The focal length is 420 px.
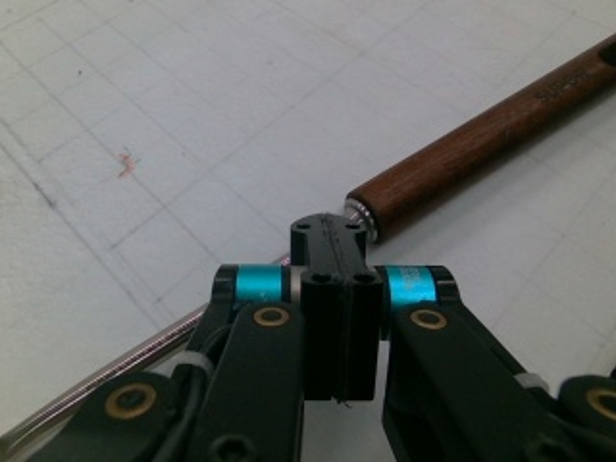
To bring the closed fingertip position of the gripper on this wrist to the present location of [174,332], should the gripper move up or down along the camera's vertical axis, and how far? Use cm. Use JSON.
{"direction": "down", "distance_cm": 2.0}

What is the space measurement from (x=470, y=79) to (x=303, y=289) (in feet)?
0.412

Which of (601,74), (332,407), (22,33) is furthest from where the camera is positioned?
(22,33)

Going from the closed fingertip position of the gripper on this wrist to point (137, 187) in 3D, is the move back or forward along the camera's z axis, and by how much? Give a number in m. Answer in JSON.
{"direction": "forward", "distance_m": 0.022}

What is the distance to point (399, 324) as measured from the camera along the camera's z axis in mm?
69

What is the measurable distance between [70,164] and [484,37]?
0.166m

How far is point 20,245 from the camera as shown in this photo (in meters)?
0.124

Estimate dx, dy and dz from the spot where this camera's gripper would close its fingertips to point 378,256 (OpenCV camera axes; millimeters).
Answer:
(17, 0, 11)

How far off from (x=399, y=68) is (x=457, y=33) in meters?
0.033

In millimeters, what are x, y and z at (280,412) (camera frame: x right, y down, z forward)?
(-3, 22, 50)

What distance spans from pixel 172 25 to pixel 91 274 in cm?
11.4

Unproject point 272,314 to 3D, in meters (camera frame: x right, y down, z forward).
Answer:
(-0.006, 0.014, 0.071)

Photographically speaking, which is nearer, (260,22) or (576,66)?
(576,66)

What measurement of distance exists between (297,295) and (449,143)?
77 mm

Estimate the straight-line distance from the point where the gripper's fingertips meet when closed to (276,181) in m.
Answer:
0.036

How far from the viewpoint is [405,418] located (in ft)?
0.226

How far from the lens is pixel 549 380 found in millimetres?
109

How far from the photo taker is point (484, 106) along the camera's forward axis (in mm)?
154

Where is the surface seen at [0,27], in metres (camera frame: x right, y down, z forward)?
(-0.134, -0.089, 0.174)

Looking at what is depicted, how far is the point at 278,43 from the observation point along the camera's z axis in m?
0.170

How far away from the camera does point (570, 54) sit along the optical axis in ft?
0.552

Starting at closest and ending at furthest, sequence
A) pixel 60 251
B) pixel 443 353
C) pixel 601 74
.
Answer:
pixel 443 353, pixel 60 251, pixel 601 74

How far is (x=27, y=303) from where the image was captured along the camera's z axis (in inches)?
4.56

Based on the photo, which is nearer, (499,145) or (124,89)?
(499,145)

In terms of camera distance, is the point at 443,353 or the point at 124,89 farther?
the point at 124,89

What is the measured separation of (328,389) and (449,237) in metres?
0.070

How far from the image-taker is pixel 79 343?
0.111 metres
